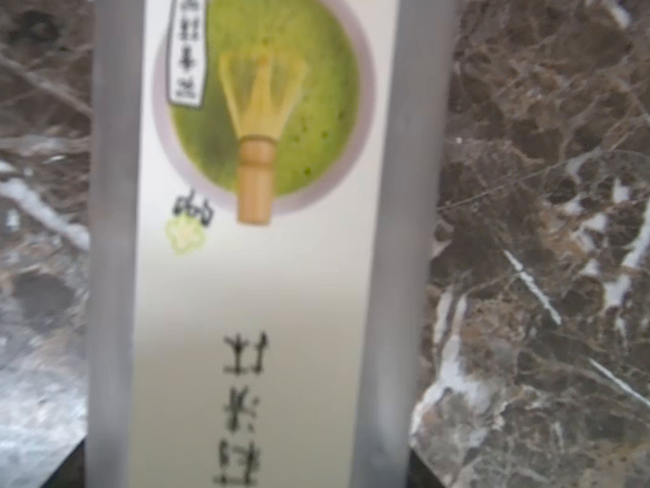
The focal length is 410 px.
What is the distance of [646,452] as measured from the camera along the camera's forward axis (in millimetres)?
166

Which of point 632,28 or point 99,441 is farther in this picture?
point 632,28

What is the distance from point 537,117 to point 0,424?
0.18 metres

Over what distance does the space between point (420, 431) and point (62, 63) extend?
0.15m

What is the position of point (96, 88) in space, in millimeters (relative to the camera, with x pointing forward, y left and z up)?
(95, 60, 38)

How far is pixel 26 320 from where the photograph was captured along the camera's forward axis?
10.0 cm

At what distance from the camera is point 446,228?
0.13m

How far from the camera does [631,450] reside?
0.540ft

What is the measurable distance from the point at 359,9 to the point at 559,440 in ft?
0.50

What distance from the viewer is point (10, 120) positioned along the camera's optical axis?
90 millimetres

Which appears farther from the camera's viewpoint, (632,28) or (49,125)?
(632,28)

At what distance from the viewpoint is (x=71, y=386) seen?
0.11 meters

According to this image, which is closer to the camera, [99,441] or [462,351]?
[99,441]

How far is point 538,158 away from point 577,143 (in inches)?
0.51

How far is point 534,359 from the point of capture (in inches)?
5.80

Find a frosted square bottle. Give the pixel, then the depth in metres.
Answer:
(265, 239), 0.055 metres

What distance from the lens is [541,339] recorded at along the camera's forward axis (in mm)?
147

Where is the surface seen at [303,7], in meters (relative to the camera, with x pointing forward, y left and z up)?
(0.052, 0.003, 0.029)
